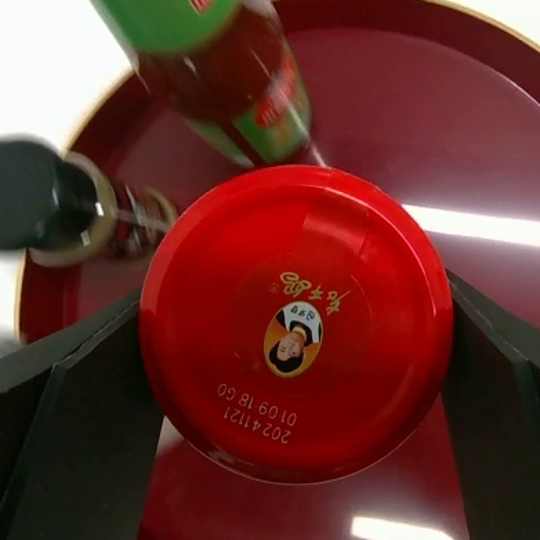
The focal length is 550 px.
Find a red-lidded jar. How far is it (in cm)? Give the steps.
Pixel: (297, 305)
Edge pixels: (296, 166), (296, 482)
Size in pixels = 482 − 166 = 316 px
True size ≈ 6.2 cm
Depth = focal length × true size / size in pixels = 550 × 6.2 / 316 = 10.8 cm
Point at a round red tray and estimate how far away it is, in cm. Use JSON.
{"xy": [445, 108], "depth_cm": 27.2}
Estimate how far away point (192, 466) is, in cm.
26.0
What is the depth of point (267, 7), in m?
0.18
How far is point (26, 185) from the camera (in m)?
0.18
